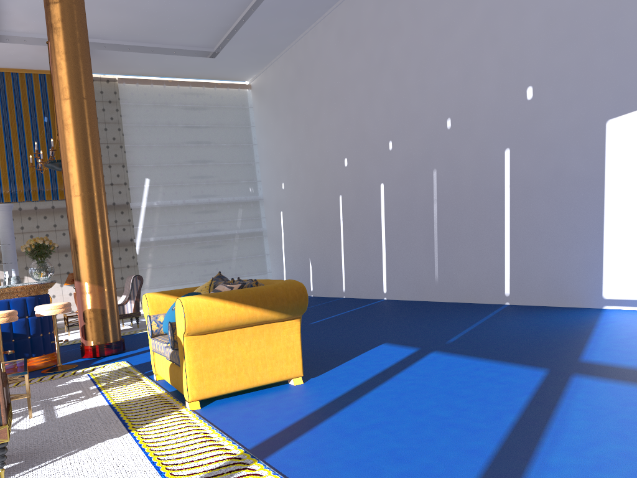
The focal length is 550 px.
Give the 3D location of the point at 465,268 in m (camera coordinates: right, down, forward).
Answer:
(2.07, 0.36, 8.45)

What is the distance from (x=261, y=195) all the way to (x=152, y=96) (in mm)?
3693

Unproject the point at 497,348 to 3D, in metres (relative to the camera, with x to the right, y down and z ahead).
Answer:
(1.51, 0.93, 4.98)

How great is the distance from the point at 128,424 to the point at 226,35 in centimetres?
1030

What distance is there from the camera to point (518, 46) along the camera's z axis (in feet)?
23.6

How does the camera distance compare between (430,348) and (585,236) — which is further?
(585,236)

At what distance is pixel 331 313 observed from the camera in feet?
30.0

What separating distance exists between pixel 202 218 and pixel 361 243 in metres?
5.11

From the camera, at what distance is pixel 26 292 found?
668 centimetres

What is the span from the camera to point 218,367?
4126 millimetres

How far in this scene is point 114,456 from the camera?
3185 millimetres

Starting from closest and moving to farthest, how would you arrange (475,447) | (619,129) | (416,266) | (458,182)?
1. (475,447)
2. (619,129)
3. (458,182)
4. (416,266)

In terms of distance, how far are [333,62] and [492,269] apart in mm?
5659

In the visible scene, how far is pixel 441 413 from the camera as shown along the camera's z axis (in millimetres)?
3322

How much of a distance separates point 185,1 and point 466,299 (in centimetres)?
762

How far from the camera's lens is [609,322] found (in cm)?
558

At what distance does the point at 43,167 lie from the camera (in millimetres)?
12462

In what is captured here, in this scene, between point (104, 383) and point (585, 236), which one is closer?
point (104, 383)

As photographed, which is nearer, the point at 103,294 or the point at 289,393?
the point at 289,393

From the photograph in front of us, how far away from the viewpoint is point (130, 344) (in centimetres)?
810

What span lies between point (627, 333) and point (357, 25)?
761 centimetres

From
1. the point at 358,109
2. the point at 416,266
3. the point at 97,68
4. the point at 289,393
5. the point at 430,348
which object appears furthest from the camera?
the point at 97,68

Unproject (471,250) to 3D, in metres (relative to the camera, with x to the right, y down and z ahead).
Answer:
(2.12, 0.08, 8.30)
